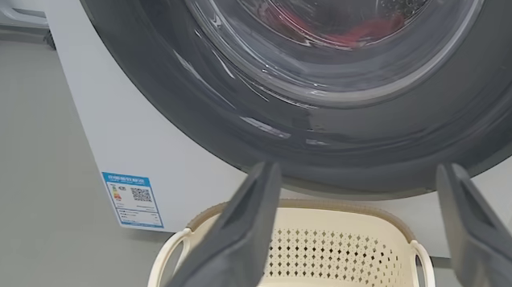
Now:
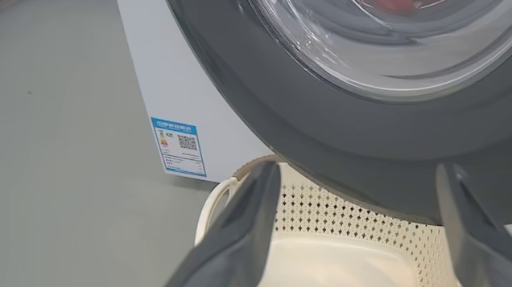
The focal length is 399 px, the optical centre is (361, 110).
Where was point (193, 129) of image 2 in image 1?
[146, 181]
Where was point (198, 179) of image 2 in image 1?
[154, 231]
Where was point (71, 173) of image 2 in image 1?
[20, 234]
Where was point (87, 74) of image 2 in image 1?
[39, 129]
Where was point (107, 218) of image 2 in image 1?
[59, 279]
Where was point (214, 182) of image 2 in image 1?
[170, 233]
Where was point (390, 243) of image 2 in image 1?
[357, 282]
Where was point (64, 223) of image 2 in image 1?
out of view
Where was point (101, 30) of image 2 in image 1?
[54, 84]
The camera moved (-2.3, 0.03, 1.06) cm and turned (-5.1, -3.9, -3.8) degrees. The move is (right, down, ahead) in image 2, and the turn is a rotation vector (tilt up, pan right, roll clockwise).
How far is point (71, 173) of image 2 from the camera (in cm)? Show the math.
In image 1: (20, 234)
Lens distortion: too large to triangulate
Depth ≈ 62.1 cm
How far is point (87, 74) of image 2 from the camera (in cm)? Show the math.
In image 1: (39, 129)
Lens distortion: too large to triangulate
Depth ≈ 80.2 cm
